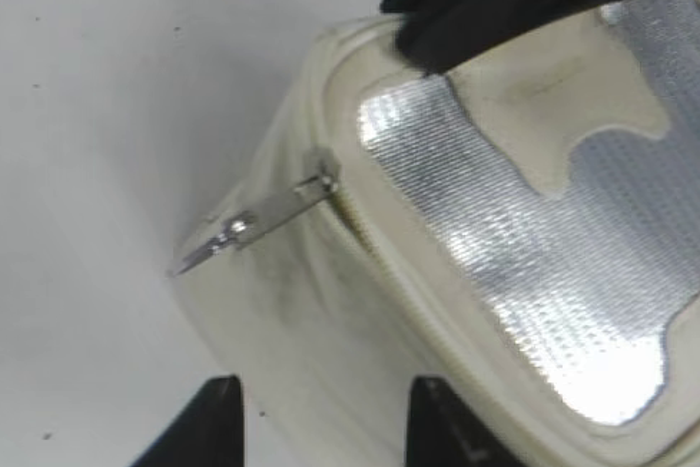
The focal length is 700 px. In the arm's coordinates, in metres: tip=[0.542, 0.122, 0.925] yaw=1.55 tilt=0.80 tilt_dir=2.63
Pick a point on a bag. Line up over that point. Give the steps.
Bag: at (531, 227)
Where the gripper would land: (125, 453)
Gap right in the picture ≈ 0.077 m
Gap up in the picture ≈ 0.059 m
Picture right, in the arm's axes = (cos(yaw), sin(yaw)) = (cos(1.55), sin(1.55)) = (0.021, 1.000)
Picture up, in the arm's axes = (-sin(yaw), cos(yaw)) = (-1.000, 0.021)
Move = gap right × picture right + gap up × picture up = 0.077 × (0.021, 1.000) + 0.059 × (-1.000, 0.021) = (-0.057, 0.078) m
Goal = tip + move = (0.542, 0.122) + (-0.057, 0.078) = (0.485, 0.200) m
Length of the move = √((-0.057)² + 0.078²) = 0.097 m
Lined up before the move (within 0.02 m)? 0.097 ≥ 0.02, so no
